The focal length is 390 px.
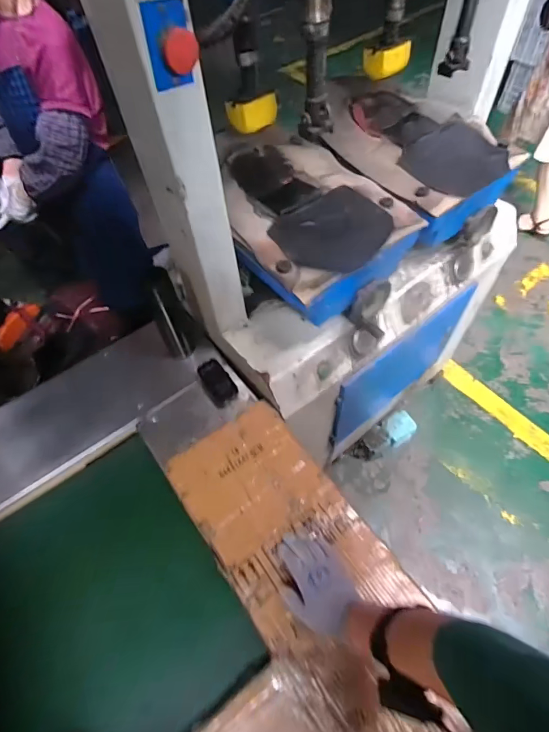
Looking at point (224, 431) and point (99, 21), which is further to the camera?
point (224, 431)

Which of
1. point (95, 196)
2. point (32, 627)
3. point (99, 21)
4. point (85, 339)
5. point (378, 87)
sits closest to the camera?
point (99, 21)

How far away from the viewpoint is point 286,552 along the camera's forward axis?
0.650 meters

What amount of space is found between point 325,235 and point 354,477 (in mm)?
1029

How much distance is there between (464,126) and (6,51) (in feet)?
3.581

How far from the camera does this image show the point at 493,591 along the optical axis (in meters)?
1.235

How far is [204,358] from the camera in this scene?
0.940 meters

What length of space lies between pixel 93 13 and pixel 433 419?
1536 mm

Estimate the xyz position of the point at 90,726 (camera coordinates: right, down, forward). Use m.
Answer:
(-0.355, 0.695, 0.744)

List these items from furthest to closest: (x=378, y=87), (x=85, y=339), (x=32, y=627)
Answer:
1. (x=85, y=339)
2. (x=378, y=87)
3. (x=32, y=627)

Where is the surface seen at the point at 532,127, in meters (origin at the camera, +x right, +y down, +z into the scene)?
(1.253, -1.159, 1.876)

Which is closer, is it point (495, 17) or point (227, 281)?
point (227, 281)

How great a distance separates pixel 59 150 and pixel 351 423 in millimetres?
1105

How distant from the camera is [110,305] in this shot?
4.918ft

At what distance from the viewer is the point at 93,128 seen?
1.062 m

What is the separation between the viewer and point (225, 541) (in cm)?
67.5

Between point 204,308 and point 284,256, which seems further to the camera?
point 204,308

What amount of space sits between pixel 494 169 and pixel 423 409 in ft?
3.280

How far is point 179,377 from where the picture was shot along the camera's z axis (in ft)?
3.004

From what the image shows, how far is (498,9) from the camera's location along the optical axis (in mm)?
781

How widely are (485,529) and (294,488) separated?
0.982m

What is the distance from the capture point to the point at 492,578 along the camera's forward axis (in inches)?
49.26

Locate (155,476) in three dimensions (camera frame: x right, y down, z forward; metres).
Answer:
(-0.264, 0.244, 0.855)
